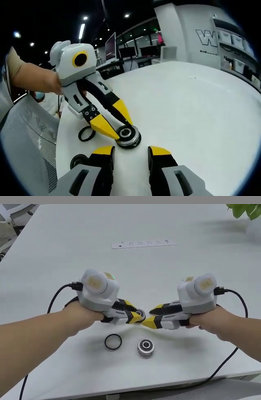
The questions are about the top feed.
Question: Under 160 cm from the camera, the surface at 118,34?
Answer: No

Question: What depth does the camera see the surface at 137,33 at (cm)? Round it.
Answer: 277 cm

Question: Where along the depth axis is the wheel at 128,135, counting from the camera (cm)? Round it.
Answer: 13 cm

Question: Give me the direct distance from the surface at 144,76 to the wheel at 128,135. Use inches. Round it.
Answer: 15 in

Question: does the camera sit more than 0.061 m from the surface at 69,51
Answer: Yes

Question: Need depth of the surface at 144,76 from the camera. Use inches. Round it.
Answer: 18 in

